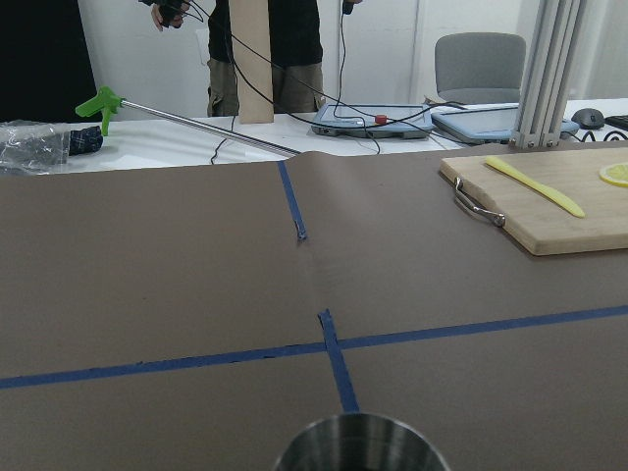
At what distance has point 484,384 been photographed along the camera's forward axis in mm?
298

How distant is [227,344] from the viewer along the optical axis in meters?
0.332

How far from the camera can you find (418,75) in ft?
8.434

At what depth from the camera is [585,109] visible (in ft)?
3.951

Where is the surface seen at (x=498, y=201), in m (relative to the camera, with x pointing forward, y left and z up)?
(0.501, -0.202, 0.040)

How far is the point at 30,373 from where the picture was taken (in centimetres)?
30.9

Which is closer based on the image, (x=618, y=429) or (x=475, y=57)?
(x=618, y=429)

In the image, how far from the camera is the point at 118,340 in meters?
0.336

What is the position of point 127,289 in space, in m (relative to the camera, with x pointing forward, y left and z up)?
(0.391, 0.161, -0.044)

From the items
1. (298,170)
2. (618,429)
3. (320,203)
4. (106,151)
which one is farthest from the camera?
(106,151)

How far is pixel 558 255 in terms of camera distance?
1.423 feet

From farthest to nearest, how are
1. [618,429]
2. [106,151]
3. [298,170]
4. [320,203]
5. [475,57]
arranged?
[475,57] > [106,151] > [298,170] > [320,203] > [618,429]

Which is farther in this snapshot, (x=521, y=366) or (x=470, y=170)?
(x=470, y=170)

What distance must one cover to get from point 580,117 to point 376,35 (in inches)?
59.33

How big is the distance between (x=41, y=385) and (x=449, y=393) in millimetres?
266

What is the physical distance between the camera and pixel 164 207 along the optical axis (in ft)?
1.756

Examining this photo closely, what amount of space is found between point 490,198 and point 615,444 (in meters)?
0.303

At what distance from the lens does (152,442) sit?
0.262 meters

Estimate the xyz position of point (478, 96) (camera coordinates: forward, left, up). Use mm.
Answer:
(2122, -762, 659)

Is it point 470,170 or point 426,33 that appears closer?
point 470,170

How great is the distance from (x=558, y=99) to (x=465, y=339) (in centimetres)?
49.6

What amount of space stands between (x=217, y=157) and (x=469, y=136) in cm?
56.9

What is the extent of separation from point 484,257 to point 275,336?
0.218m
